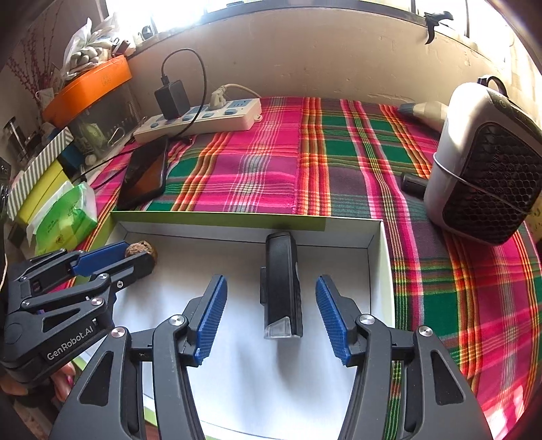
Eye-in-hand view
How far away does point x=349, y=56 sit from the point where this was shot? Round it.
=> 27 cm.
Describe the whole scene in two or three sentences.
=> A white tray with a green rim sits on a brightly coloured plaid cloth, with a black object standing inside it. Black gripper fingers with blue pads reach in from the bottom, and another black and blue arm reaches in from the left near a small brown lump. Around the tray are a power strip with a black plug in it, a container with an orange top, a green and white packet and a dark device with a mesh face.
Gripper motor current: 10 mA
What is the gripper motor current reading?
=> The gripper motor current is 10 mA.
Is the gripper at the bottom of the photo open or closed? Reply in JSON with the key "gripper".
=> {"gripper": "open"}
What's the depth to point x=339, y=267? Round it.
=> 14 cm.
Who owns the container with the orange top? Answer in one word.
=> Unknown
